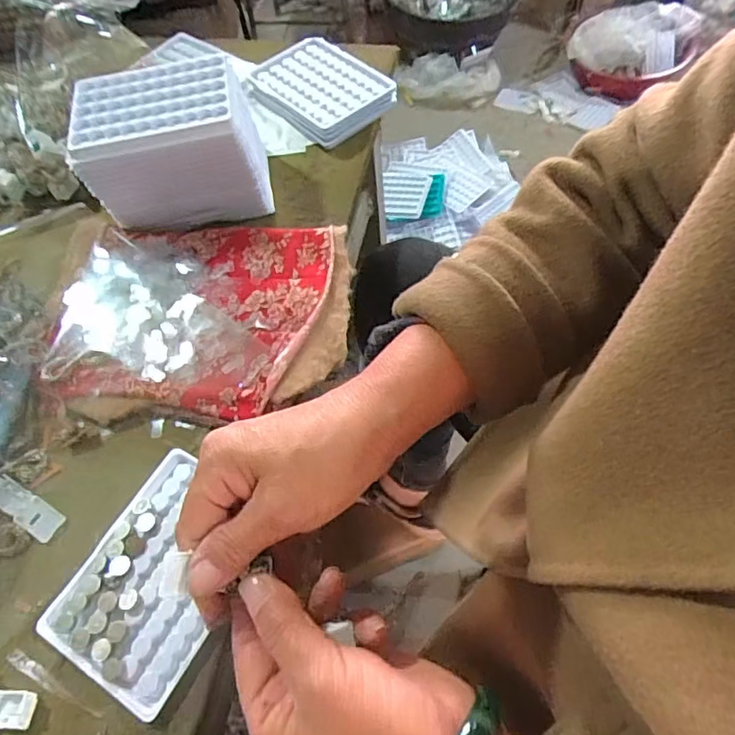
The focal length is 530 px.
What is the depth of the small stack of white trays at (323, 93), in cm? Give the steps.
Edge pixels: (273, 56), (367, 126)
Actual size ≈ 11.6 cm
Size in pixels = √((367 − 273)² + (126 − 56)²) = 117 px
Depth = focal length × actual size ÷ size in pixels = 530 × 11.6 ÷ 117 = 52.5 cm
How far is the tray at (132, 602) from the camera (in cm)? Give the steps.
Edge pixels: (193, 456), (49, 645)
Actual size ≈ 14.5 cm
Size in pixels = √((193 − 49)² + (645 − 456)²) = 238 px
Depth = focal length × actual size ÷ size in pixels = 530 × 14.5 ÷ 238 = 32.3 cm
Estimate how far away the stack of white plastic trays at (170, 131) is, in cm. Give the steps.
Edge pixels: (66, 151), (266, 151)
Actual size ≈ 16.5 cm
Size in pixels = 266 − 66 = 200 px
Depth = focal length × actual size ÷ size in pixels = 530 × 16.5 ÷ 200 = 43.7 cm
